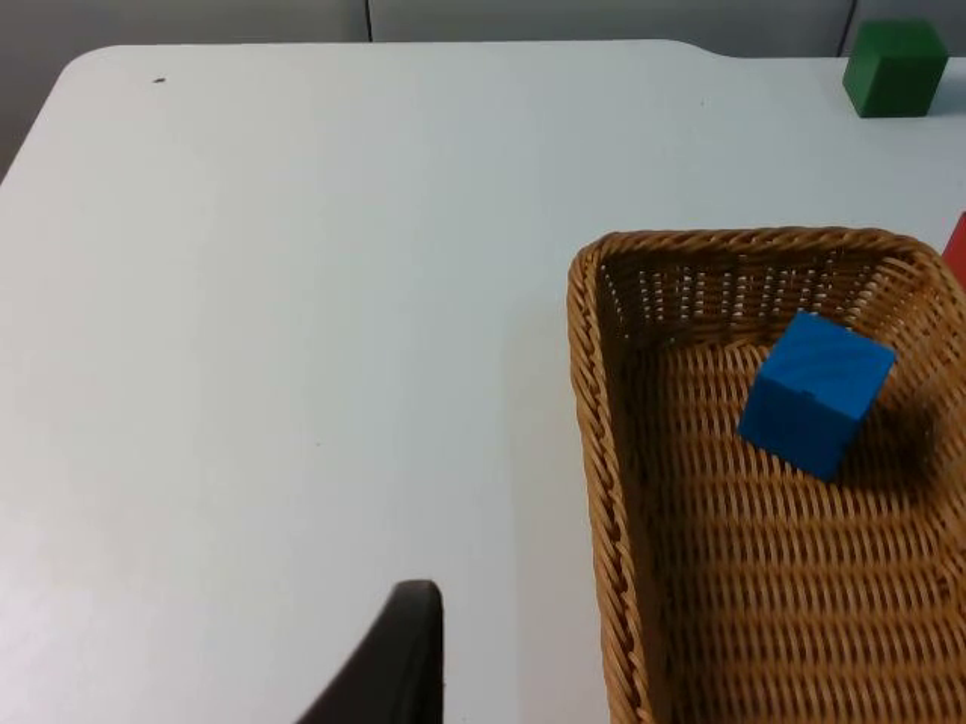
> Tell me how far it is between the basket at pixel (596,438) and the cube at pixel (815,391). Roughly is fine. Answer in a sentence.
Measured point to point, the basket and the cube are 11 centimeters apart.
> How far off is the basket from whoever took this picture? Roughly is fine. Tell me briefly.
The scene depth at the basket is 41 centimeters.
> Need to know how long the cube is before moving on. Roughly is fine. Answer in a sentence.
The estimate for the length of the cube is 7 centimeters.
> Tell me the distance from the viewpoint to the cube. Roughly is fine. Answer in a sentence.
From the viewpoint of this photo, the cube is 43 centimeters away.
